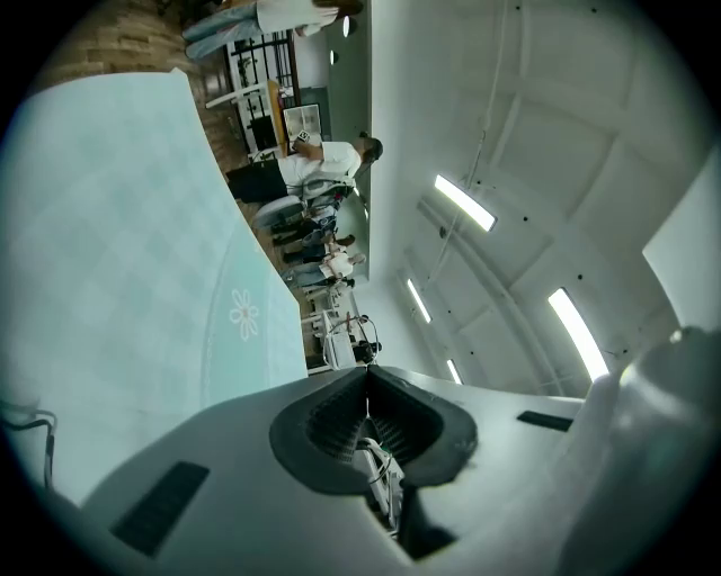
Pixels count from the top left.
Tell me the distance between the camera and pixel (475, 343). Give it in cm. Answer in a sentence.
The distance from the camera to pixel (475, 343) is 309 cm.
ok so pixel (389, 162) and pixel (493, 261), which one is further away from the camera in this shot
Answer in a sentence.
Looking at pixel (389, 162) and pixel (493, 261), the one further back is pixel (389, 162).
Would pixel (221, 228) be farther from the viewpoint than pixel (348, 131)?
no
how far between pixel (389, 162) and pixel (221, 228)
Give it in cm. Answer in a sentence.
Pixel (389, 162) and pixel (221, 228) sit about 354 cm from each other.
Judge whether pixel (510, 206) lies more than 330 cm away from the camera.
no
I'm wondering how far pixel (475, 343) is from pixel (382, 324). Give it in cm. Answer in a sentence.
Measured in 3D, the distance from pixel (382, 324) to pixel (475, 343) is 233 cm.
Kindly provide the distance between pixel (348, 131) and pixel (493, 261). Give it in cm. Answer in a sentence.
The segment joining pixel (348, 131) and pixel (493, 261) has a length of 588 cm.
what is distance of pixel (382, 324) to the camera
Give it in cm. Answer in a sentence.
In camera coordinates, pixel (382, 324) has a depth of 451 cm.
